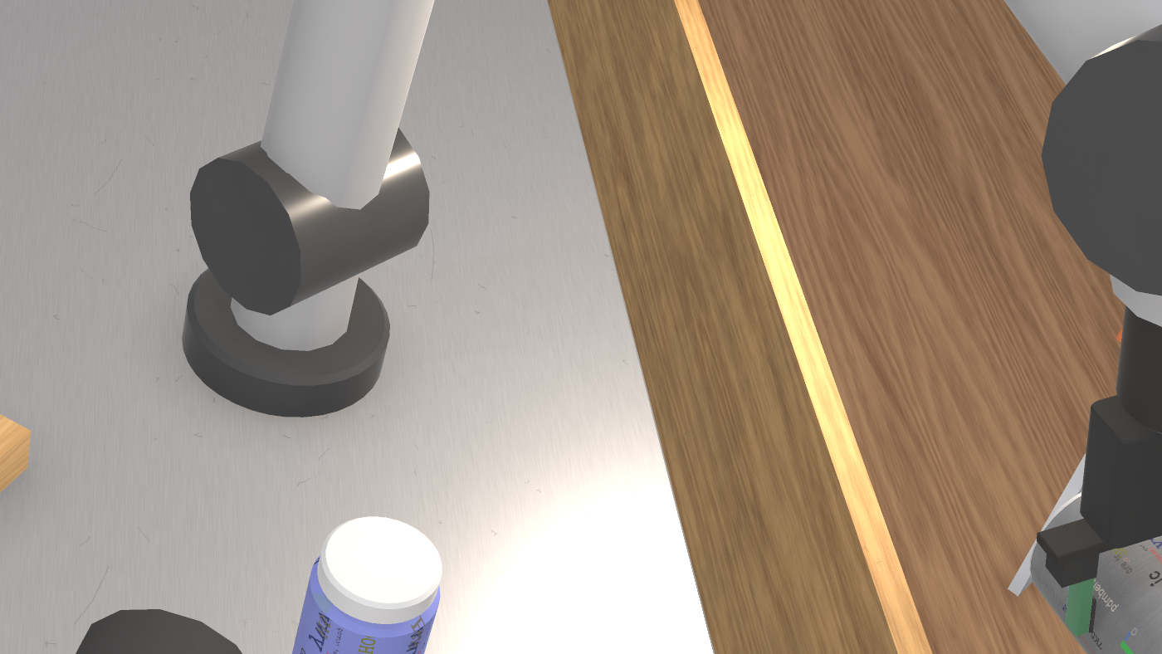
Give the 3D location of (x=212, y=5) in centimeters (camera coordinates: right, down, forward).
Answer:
(-28.9, -25.2, 153.6)

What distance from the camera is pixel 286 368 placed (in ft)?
3.919

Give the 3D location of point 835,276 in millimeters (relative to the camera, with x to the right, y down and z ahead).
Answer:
(329, -65, 2536)

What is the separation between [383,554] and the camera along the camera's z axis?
3.136ft

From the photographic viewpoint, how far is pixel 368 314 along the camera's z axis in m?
1.251

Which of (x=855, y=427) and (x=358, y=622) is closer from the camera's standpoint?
(x=358, y=622)

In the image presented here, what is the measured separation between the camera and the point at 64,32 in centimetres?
146.1

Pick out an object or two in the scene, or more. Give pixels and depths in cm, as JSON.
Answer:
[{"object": "jar", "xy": [371, 591], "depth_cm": 93.6}]

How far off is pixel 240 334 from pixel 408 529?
11.13 inches

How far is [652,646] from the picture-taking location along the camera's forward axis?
114.5cm

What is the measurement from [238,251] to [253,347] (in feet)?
0.237

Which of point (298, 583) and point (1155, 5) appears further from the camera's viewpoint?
point (298, 583)

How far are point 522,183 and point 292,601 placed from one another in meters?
0.456

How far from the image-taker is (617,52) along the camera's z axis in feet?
5.302

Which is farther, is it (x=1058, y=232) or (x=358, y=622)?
(x=1058, y=232)

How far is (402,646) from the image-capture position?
95.4 cm

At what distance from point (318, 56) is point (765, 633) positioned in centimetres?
44.3

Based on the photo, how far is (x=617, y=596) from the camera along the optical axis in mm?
1168
